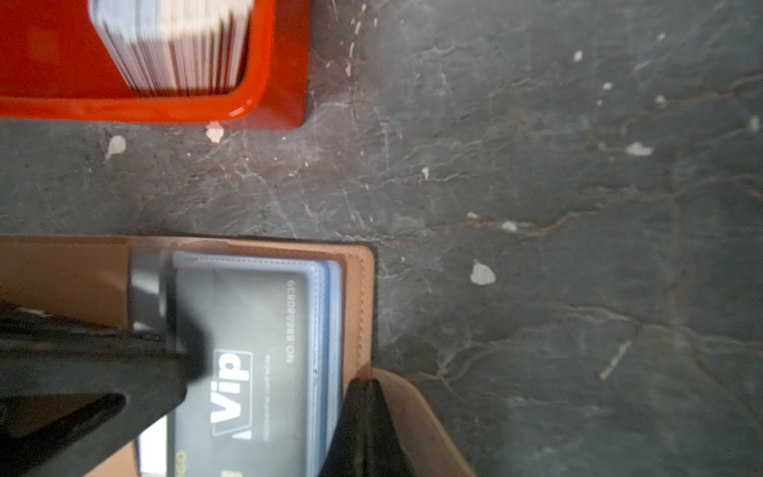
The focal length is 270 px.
**A card covers exactly one half of the image, right or left. Which half must it be if the part of the orange tray at (x=62, y=80) is showing?**
right

**Would packing the black VIP credit card at (x=237, y=424) away shrink the tally of items right of the gripper in the camera's view?**
no

